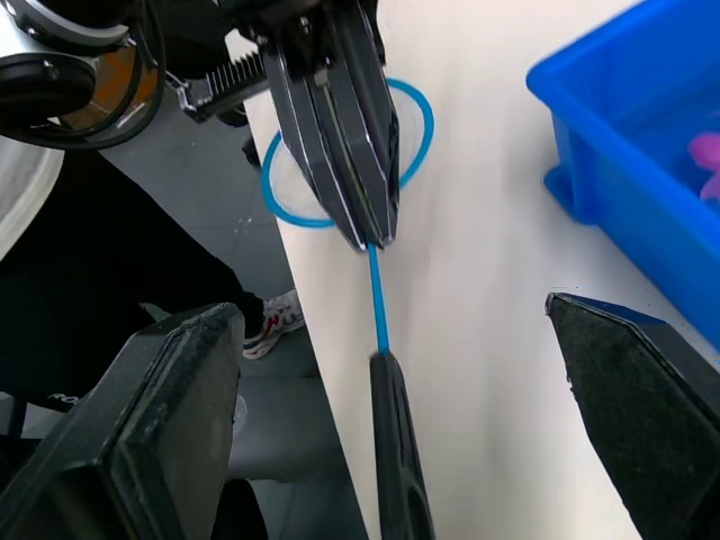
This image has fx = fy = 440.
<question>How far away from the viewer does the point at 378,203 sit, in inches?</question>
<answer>5.6 in</answer>
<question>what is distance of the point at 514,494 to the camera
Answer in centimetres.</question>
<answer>19.8 cm</answer>
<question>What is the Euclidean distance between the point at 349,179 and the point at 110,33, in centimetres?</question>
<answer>19.8 cm</answer>
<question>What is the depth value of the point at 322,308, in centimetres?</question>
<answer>28.1 cm</answer>
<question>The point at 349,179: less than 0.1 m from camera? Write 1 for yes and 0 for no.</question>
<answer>0</answer>
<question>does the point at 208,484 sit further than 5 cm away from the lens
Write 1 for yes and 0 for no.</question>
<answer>1</answer>
